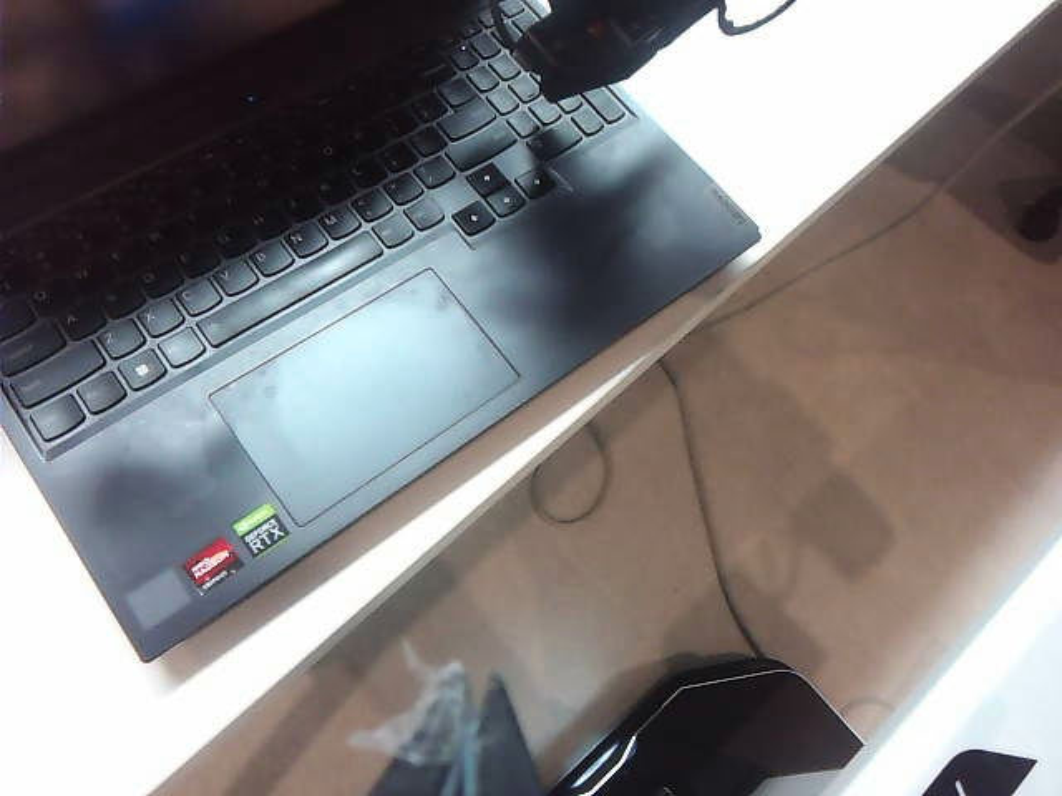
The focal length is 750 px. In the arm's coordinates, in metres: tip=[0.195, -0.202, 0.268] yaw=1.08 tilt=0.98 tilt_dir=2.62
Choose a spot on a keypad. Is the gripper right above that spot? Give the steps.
Keypad: pixel (251, 216)
Where the gripper would land: (485, 756)
Error right in the picture ≈ -0.130 m
Error up in the picture ≈ 0.241 m
Picture right, in the arm's axes = (cos(yaw), sin(yaw)) = (cos(1.08), sin(1.08)) = (0.471, 0.882)
Picture up, in the arm's axes = (-sin(yaw), cos(yaw)) = (-0.882, 0.471)
Move = error right · picture right + error up · picture up = -0.130 · (0.471, 0.882) + 0.241 · (-0.882, 0.471) = (-0.274, -0.001) m
Target = tip + move = (0.195, -0.202) + (-0.274, -0.001) = (-0.079, -0.203) m
Distance to move = √((-0.274)² + (-0.001)²) = 0.274 m
Lined up (within 0.02 m)? 0.274 ≥ 0.02, so no
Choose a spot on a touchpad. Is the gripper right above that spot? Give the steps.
Touchpad: pixel (365, 390)
Where the gripper would land: (485, 756)
Error right in the picture ≈ -0.064 m
Error up in the picture ≈ 0.152 m
Picture right, in the arm's axes = (cos(yaw), sin(yaw)) = (cos(1.08), sin(1.08)) = (0.471, 0.882)
Picture up, in the arm's axes = (-sin(yaw), cos(yaw)) = (-0.882, 0.471)
Move = error right · picture right + error up · picture up = -0.064 · (0.471, 0.882) + 0.152 · (-0.882, 0.471) = (-0.164, 0.015) m
Target = tip + move = (0.195, -0.202) + (-0.164, 0.015) = (0.031, -0.187) m
Distance to move = √((-0.164)² + 0.015²) = 0.165 m
Lined up (within 0.02 m)? 0.165 ≥ 0.02, so no
